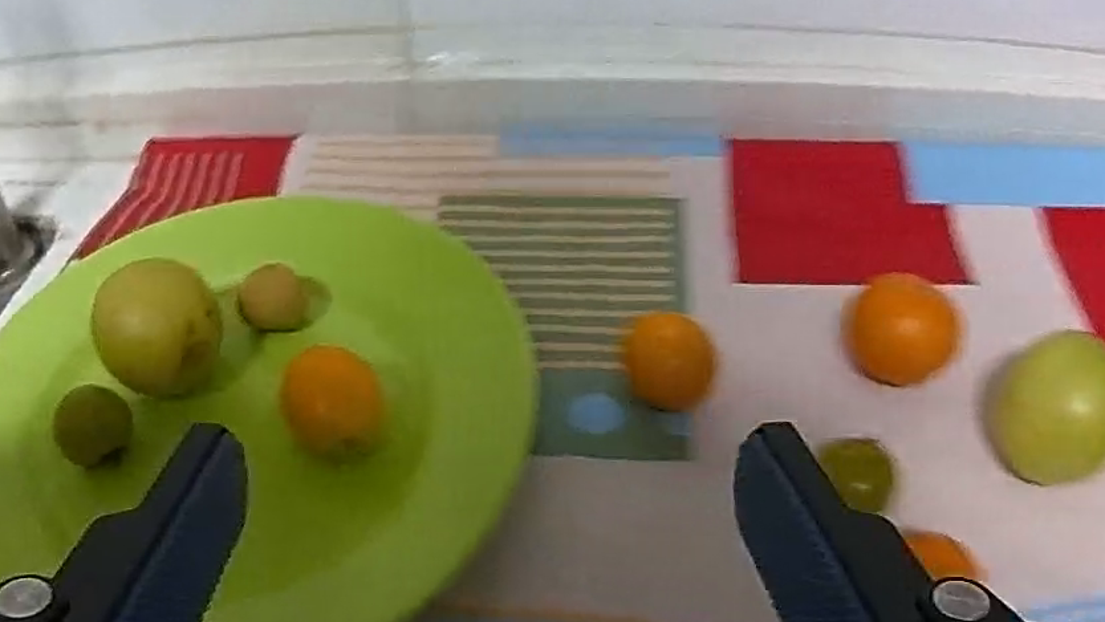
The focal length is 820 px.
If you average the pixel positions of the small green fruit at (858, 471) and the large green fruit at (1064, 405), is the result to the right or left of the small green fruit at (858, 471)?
right

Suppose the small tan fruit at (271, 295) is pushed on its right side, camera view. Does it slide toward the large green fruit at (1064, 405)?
no

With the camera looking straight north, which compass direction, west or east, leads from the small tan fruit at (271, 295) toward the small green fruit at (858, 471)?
east

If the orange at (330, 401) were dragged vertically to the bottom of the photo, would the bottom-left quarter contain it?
yes

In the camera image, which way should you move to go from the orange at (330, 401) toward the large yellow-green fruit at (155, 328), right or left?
left

